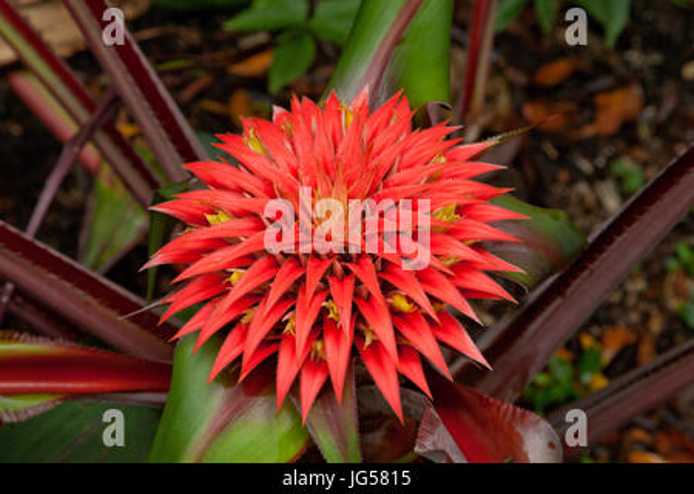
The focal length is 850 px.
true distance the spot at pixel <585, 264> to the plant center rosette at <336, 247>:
16.6 cm
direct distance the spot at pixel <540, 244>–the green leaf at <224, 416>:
16.0 cm
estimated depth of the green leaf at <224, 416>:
33.1 cm
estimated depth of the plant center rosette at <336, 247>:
30.6 cm
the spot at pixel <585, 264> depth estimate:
41.9 cm
